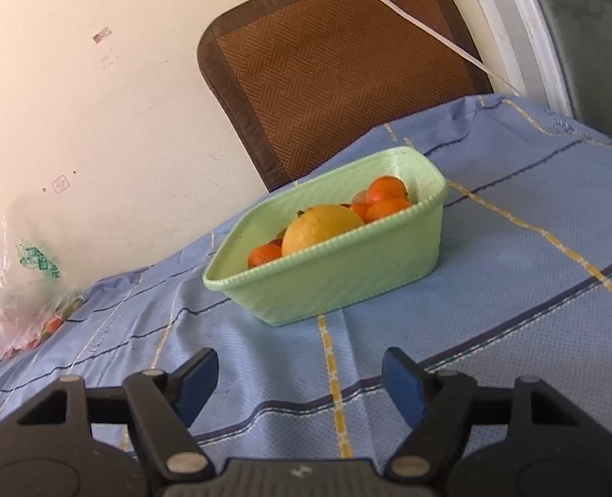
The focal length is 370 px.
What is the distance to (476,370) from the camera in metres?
0.156

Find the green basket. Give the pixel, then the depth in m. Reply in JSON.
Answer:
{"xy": [358, 270], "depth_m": 0.225}

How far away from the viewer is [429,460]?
0.183ft

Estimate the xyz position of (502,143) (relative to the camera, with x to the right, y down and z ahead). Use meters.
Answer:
(0.217, -0.117, 0.367)

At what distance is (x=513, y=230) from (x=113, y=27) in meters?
0.595

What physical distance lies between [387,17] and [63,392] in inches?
22.04

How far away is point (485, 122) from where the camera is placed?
0.413 m

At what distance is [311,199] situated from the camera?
0.373 m

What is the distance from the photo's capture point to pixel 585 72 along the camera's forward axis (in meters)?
0.353

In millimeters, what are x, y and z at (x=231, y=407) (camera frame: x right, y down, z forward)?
(-44, 93, 205)

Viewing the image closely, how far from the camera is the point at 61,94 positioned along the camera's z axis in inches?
19.28

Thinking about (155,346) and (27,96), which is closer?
(155,346)

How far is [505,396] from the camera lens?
78mm

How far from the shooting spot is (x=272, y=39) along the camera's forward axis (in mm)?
461

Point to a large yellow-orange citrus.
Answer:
(320, 232)

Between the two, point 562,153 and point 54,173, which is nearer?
point 562,153

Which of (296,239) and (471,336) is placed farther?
(296,239)

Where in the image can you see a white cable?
[405, 15]

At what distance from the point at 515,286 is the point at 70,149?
25.20 inches

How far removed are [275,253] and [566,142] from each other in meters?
0.313
